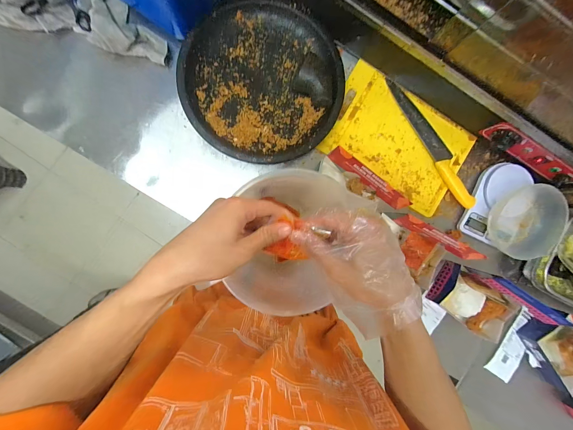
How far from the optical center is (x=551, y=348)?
626 millimetres

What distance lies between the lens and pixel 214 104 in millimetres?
561

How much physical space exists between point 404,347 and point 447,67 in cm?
51.1

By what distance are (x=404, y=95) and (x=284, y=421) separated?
665mm

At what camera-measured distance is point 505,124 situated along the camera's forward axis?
542 millimetres

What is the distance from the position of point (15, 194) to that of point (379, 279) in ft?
5.872

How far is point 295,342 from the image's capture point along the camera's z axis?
0.991 feet

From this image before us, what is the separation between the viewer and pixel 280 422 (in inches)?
7.92

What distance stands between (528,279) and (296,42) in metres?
0.798

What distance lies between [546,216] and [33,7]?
1195 millimetres

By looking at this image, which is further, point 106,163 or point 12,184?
point 12,184

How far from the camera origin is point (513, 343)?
2.183ft

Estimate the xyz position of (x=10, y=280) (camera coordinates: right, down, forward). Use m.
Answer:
(-1.481, 0.354, 1.380)

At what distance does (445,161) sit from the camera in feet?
2.000

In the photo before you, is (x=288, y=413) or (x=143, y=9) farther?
(x=143, y=9)

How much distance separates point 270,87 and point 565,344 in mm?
935

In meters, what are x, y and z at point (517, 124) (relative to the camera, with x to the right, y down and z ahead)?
(0.473, -0.186, 0.527)

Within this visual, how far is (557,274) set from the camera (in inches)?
25.88

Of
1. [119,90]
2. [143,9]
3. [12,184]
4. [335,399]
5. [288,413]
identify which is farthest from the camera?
[12,184]

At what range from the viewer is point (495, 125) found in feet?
1.844

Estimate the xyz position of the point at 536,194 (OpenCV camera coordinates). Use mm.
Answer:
(594, -49, 611)

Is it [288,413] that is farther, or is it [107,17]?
[107,17]

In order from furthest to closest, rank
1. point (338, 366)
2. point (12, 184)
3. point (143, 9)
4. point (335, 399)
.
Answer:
point (12, 184) → point (143, 9) → point (338, 366) → point (335, 399)
